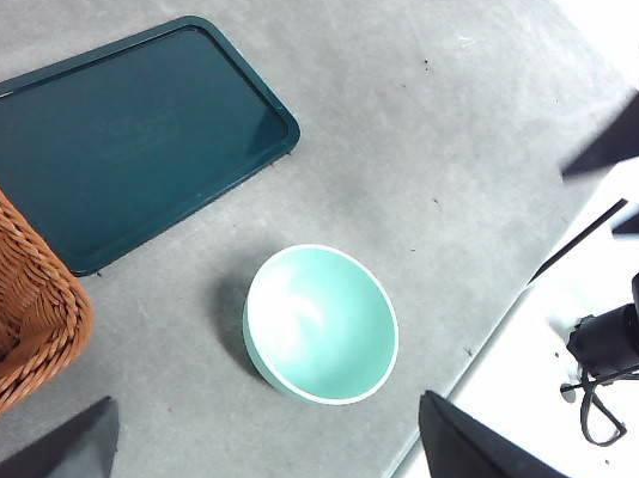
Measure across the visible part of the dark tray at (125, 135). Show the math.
True size ≈ 17.1 cm
Edge pixels: (79, 53), (182, 220)
Size in pixels = sqrt((182 - 79)^2 + (220 - 53)^2) = 196 px
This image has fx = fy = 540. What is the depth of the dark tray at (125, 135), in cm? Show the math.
Depth = focal length * true size / size in pixels = 540 * 17.1 / 196 = 47.1 cm
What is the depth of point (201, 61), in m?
0.513
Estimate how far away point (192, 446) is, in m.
0.375
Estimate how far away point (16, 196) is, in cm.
39.2
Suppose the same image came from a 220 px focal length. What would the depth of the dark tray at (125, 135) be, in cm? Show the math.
Depth = focal length * true size / size in pixels = 220 * 17.1 / 196 = 19.2 cm
